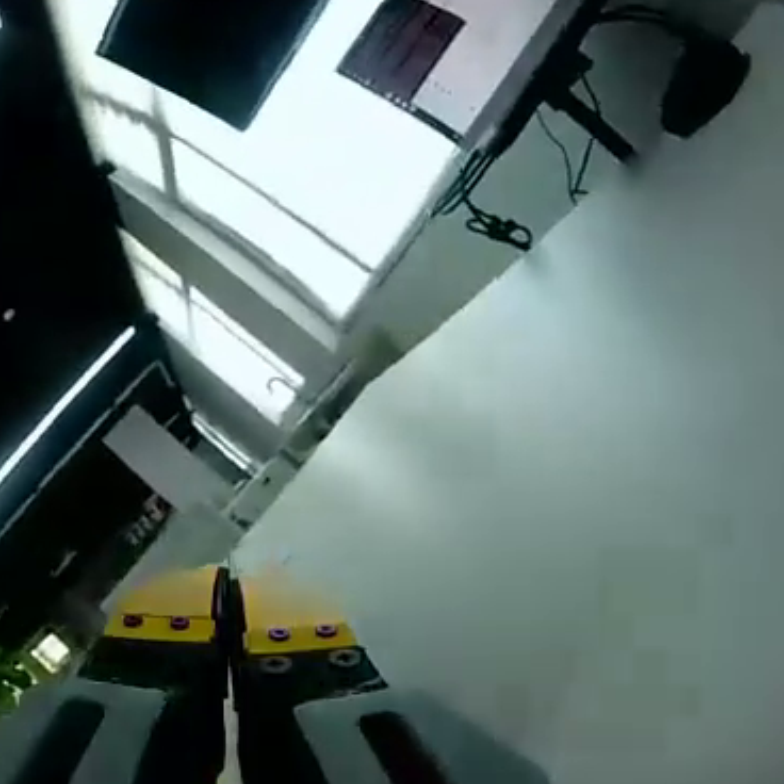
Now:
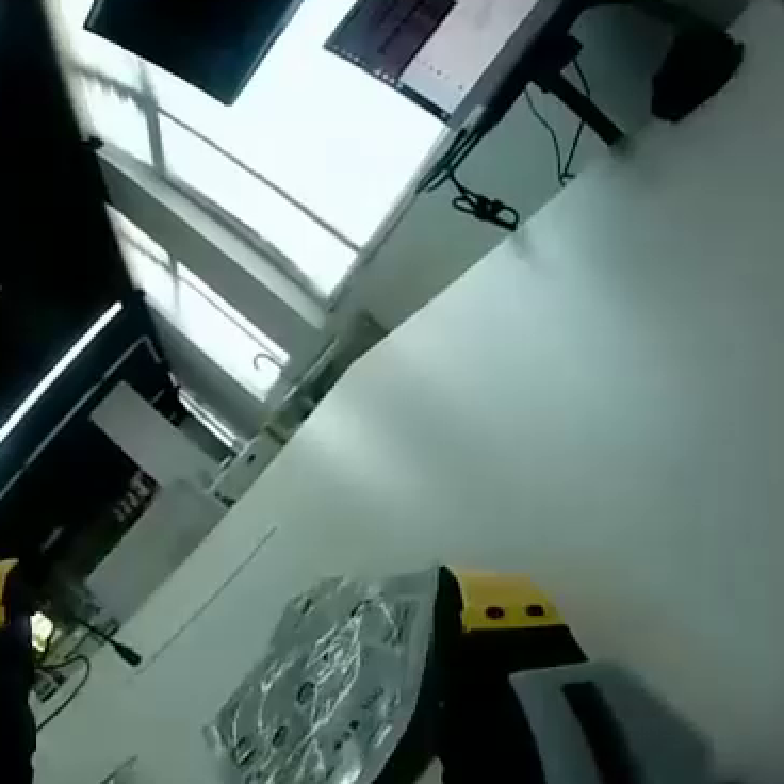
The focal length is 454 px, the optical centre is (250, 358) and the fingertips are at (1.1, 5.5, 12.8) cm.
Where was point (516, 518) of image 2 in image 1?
[531, 537]
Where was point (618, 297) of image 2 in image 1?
[632, 317]
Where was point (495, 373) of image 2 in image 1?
[511, 396]
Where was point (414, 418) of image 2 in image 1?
[429, 439]
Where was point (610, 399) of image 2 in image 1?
[621, 411]
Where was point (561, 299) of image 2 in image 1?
[572, 318]
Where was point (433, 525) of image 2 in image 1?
[448, 544]
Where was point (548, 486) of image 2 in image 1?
[562, 505]
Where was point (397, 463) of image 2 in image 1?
[413, 485]
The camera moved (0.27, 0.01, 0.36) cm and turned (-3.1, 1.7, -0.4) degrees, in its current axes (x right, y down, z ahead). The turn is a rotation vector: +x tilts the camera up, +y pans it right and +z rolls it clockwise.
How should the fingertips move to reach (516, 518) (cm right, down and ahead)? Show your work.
In image 1: (531, 537)
Lens distortion: too large to triangulate
Depth ≈ 14.3 cm
Right of the camera ≈ 10.1 cm
Down from the camera ≈ 6.1 cm
Offset = (right, down, depth) - fingertips = (10.1, 6.1, 14.3) - (1.1, 5.5, 12.8) = (9.0, 0.6, 1.5) cm
Would the fingertips close on that exact spot? no
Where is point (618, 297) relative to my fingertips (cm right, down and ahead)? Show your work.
In image 1: (632, 317)
Lens distortion: too large to triangulate
Depth ≈ 16.6 cm
Right of the camera ≈ 18.0 cm
Down from the camera ≈ -3.0 cm
Offset = (right, down, depth) - fingertips = (18.0, -3.0, 16.6) - (1.1, 5.5, 12.8) = (16.9, -8.5, 3.8) cm
Would the fingertips close on that exact spot? no
